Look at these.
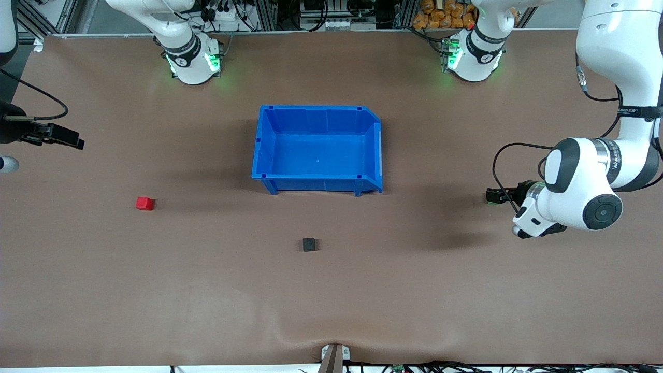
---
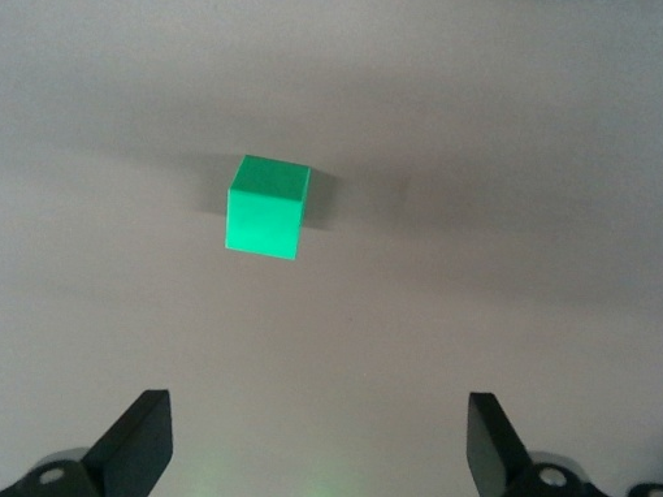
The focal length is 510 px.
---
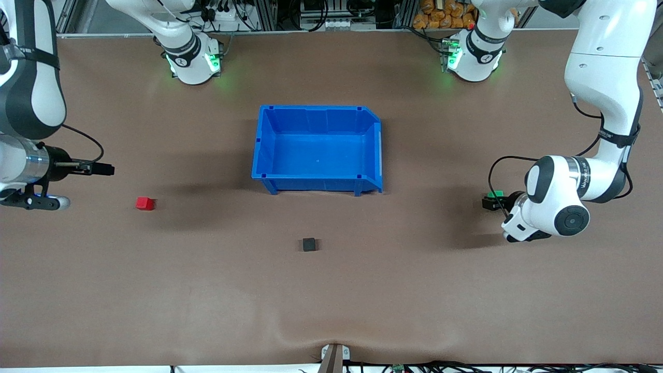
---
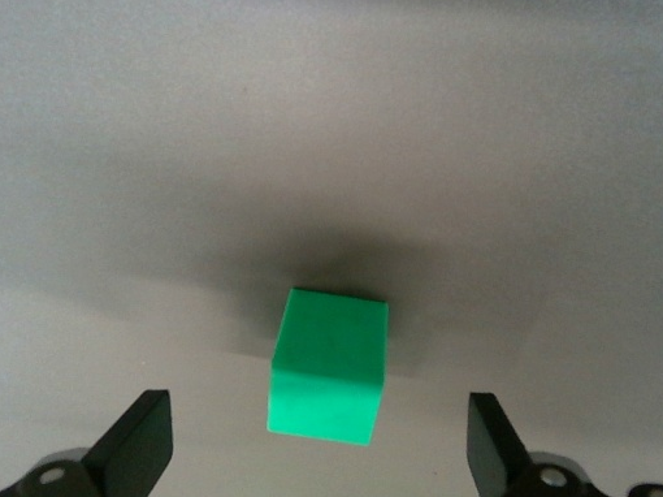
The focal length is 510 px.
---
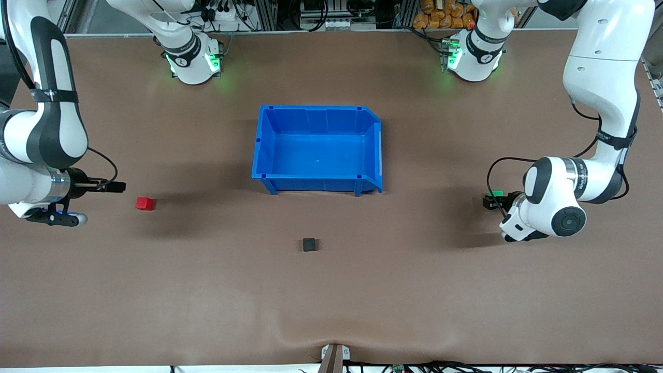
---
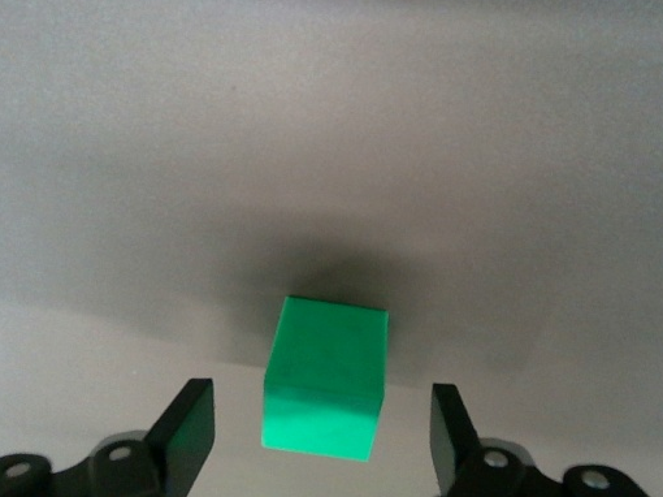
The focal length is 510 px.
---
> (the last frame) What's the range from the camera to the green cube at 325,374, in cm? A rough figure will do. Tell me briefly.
The camera is 15 cm from the green cube at 325,374.
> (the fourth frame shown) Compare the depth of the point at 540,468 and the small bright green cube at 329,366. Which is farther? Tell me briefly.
My answer is the small bright green cube at 329,366.
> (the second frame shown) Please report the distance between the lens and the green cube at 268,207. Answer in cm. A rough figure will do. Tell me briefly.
It's 24 cm away.
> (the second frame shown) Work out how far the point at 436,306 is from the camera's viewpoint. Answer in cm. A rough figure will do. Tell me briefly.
Close to 31 cm.
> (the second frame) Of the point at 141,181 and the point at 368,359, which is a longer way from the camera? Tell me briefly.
The point at 368,359.
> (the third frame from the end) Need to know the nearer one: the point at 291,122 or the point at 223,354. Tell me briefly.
The point at 291,122 is closer.
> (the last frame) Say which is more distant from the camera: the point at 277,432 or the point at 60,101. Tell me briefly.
That would be the point at 277,432.
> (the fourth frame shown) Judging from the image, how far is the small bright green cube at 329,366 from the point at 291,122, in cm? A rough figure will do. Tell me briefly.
It comes to 7 cm.
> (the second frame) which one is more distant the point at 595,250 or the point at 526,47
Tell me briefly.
That's the point at 595,250.
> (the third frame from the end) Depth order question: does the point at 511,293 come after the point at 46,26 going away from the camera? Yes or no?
Yes.
